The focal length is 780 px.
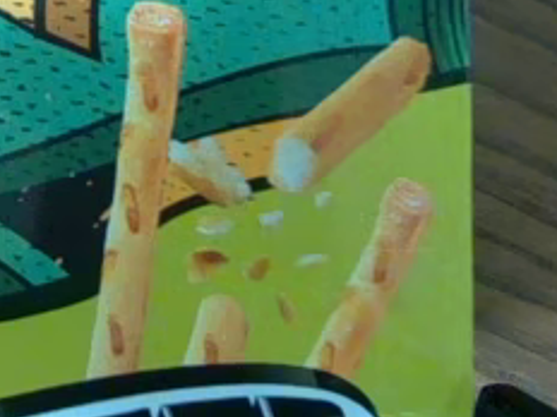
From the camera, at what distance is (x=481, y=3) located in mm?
109

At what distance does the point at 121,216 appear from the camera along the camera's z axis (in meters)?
0.07

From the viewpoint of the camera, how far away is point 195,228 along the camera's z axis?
77 mm

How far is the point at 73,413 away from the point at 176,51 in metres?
0.04

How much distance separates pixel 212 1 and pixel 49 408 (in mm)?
44

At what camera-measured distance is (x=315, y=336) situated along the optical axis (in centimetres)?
8.1

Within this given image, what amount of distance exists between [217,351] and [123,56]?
0.100ft

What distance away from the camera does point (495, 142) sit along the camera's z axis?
0.374 feet

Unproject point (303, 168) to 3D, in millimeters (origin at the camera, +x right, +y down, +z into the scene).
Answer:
(2, -4, 78)

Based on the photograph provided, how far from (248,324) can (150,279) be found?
0.01 metres

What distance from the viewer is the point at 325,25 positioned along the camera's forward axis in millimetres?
76

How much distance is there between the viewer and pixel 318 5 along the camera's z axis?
76 mm

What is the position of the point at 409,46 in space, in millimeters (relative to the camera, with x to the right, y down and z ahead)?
(12, -16, 79)

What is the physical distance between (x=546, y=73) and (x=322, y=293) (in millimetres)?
52

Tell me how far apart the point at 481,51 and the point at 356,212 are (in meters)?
0.04

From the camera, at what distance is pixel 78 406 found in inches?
3.06

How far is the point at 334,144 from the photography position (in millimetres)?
79

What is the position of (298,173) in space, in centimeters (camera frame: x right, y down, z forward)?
(0.2, -0.3, 7.8)
